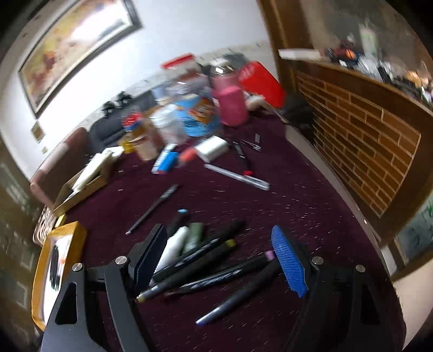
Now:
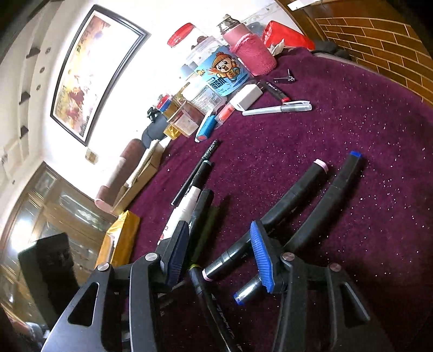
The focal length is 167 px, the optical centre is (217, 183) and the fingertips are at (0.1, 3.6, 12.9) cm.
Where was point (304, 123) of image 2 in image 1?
[258, 201]
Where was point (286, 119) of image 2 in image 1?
[243, 190]
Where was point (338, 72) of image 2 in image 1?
[300, 165]
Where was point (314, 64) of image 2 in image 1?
[283, 146]
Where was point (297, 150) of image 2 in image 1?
[248, 224]
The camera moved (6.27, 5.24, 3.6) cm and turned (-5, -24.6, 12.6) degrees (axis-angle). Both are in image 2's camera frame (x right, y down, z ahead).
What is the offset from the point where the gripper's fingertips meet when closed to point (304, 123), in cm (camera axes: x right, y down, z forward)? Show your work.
Match in image 1: (258, 201)
Lens distortion: too large to triangulate
Estimated depth ≈ 16.7 cm
Right of the camera ≈ 10.2 cm
Down from the camera ≈ -7.0 cm
From the fingertips = (right, down, depth) - fingertips = (10.2, -7.0, 16.7) - (0.1, 3.6, 12.9) = (10.1, -10.6, 3.8) cm
Between the fingers? no
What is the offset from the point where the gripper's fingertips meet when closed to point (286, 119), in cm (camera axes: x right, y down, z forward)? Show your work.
Match in image 1: (243, 190)
Lens distortion: too large to triangulate
Estimated depth ≈ 19.6 cm
Right of the camera ≈ 9.1 cm
Down from the camera ≈ -8.5 cm
From the fingertips = (right, down, depth) - fingertips = (9.1, -8.5, 19.6) - (0.1, 3.6, 12.9) = (9.0, -12.1, 6.7) cm
Between the fingers? no
